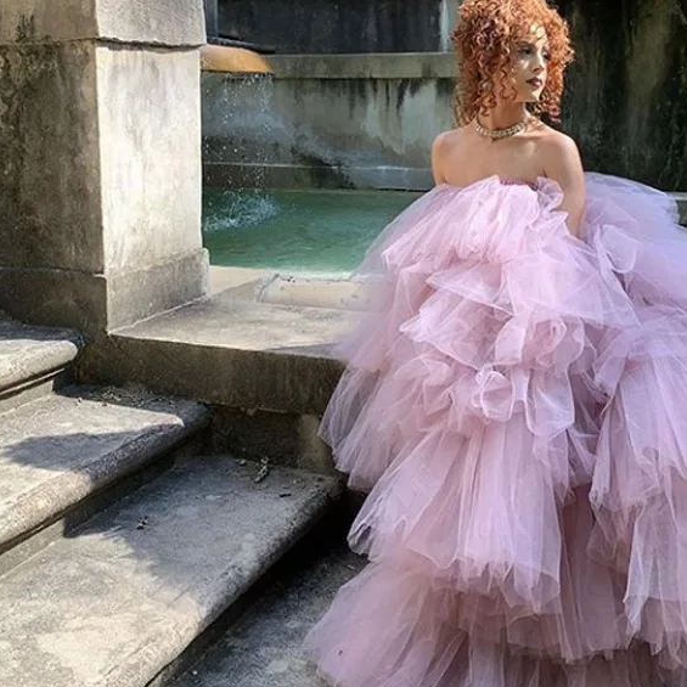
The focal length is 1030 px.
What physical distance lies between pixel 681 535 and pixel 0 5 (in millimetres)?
2329

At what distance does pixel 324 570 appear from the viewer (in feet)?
8.51

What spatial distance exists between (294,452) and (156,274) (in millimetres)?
762

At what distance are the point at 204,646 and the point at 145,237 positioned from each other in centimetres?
139

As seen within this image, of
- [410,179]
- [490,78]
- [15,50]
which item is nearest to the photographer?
[490,78]

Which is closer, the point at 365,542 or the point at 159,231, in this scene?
the point at 365,542

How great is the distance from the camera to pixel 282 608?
94.8 inches

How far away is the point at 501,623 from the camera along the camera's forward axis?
196 centimetres

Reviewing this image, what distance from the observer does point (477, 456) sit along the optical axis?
194 cm

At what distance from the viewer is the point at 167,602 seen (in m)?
2.12

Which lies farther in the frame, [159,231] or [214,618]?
[159,231]

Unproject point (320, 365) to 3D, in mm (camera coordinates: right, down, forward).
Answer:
(-61, 58, 2734)

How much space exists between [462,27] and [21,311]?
61.9 inches

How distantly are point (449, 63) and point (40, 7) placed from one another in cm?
655

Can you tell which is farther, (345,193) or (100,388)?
(345,193)

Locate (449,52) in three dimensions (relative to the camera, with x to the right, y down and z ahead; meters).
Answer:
(0.99, -2.71, 9.68)

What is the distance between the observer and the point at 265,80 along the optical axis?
31.7 ft

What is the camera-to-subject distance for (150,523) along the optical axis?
8.22 ft

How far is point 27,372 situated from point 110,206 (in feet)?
1.72

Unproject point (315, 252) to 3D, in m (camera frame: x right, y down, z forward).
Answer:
(-0.17, -0.57, 6.47)

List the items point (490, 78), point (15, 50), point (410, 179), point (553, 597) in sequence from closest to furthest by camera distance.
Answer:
1. point (553, 597)
2. point (490, 78)
3. point (15, 50)
4. point (410, 179)

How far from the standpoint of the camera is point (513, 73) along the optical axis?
7.62 ft

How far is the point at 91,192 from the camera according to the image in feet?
9.65
